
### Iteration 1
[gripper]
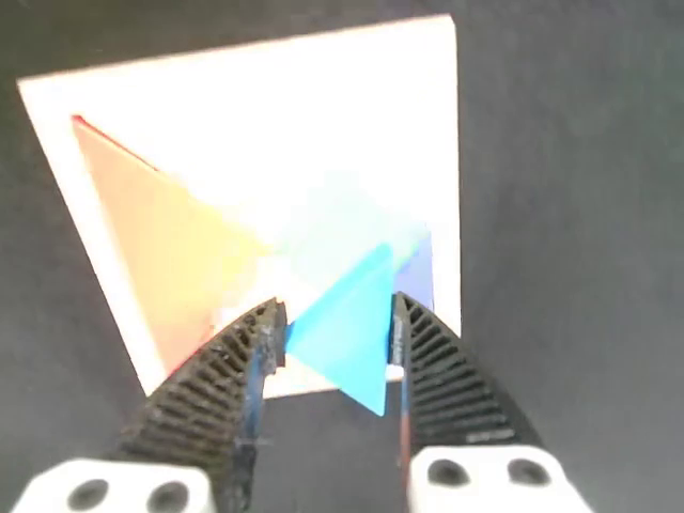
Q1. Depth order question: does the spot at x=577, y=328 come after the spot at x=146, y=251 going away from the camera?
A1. yes

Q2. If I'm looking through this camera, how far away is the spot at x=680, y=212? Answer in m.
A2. around 0.188 metres

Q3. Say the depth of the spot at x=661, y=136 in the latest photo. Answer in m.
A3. around 0.172 metres

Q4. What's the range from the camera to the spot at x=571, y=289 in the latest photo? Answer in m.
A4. around 0.196 metres


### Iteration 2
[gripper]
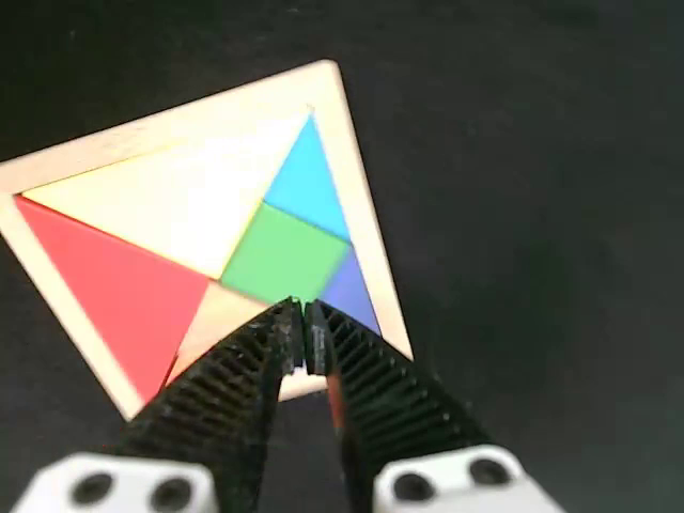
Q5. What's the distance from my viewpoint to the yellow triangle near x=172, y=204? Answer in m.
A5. around 0.172 metres

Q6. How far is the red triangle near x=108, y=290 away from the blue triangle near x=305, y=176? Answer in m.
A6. around 0.086 metres

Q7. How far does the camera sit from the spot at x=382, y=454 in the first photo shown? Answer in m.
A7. around 0.225 metres


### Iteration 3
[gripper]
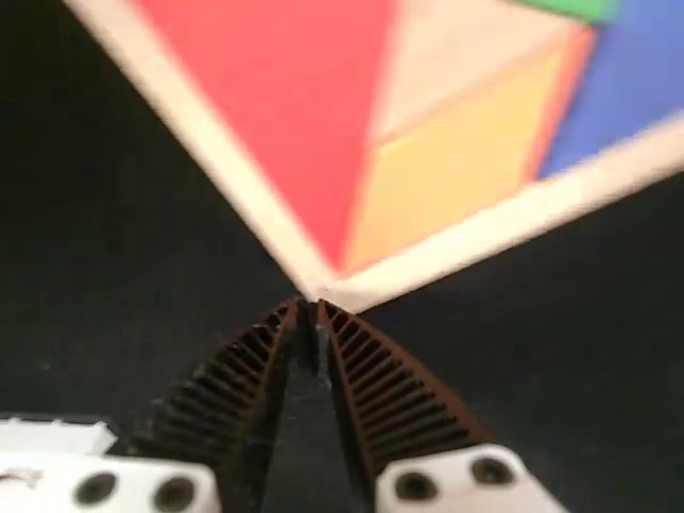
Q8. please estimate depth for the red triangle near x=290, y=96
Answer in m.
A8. around 0.109 metres

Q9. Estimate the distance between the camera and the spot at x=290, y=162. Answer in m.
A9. around 0.117 metres

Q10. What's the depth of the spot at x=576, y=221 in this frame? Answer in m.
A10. around 0.126 metres

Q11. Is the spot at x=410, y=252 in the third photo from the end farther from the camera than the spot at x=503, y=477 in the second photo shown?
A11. yes

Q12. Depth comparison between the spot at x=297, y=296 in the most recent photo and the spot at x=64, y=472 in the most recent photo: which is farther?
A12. the spot at x=297, y=296 in the most recent photo

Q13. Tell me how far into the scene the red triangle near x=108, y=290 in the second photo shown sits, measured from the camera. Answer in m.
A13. around 0.185 metres

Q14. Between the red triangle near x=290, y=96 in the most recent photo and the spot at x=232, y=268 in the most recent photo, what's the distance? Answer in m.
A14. around 0.049 metres

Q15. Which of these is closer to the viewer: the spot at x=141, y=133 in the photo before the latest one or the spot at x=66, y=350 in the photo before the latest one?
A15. the spot at x=141, y=133 in the photo before the latest one

